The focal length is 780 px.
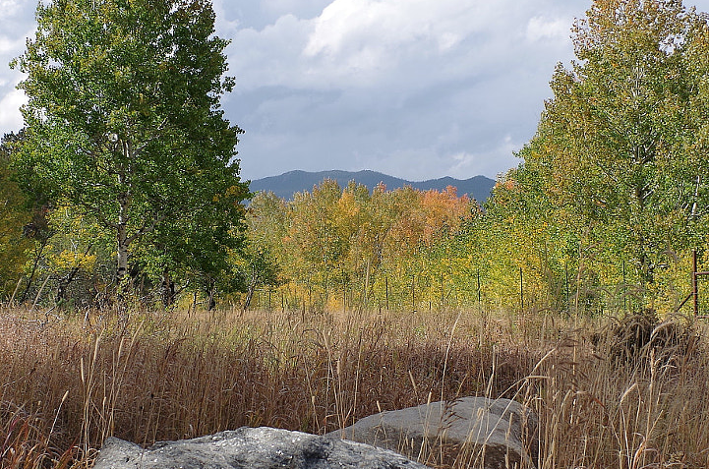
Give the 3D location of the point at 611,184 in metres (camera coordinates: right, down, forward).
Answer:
(7.51, -1.46, 23.15)

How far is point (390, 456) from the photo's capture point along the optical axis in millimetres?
2690

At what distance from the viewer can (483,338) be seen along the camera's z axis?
8636mm

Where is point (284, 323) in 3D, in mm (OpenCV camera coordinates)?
(-688, 877, 7559)

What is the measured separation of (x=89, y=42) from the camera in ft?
66.9

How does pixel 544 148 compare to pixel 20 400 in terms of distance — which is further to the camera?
pixel 544 148

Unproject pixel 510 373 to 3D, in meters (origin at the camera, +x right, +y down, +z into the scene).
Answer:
(1.56, 1.39, 7.81)

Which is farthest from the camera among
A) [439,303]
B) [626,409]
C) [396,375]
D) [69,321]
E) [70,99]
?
[70,99]

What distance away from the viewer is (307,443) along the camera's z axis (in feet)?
8.64

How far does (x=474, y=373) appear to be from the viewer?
7.87 meters

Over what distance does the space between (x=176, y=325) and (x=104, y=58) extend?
1310 cm

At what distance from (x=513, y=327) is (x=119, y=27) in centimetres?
1530

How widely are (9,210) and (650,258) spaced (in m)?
23.5

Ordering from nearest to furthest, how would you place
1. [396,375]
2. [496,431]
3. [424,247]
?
[496,431]
[396,375]
[424,247]

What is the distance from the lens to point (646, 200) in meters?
23.1

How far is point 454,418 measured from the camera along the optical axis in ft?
13.7

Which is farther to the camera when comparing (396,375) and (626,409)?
(396,375)

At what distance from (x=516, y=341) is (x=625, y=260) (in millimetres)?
15772

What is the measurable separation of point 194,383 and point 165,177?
14.5m

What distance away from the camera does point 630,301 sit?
20313 mm

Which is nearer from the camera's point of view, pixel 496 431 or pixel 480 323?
pixel 496 431

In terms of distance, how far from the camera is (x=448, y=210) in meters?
71.8

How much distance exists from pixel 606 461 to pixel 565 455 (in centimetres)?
56
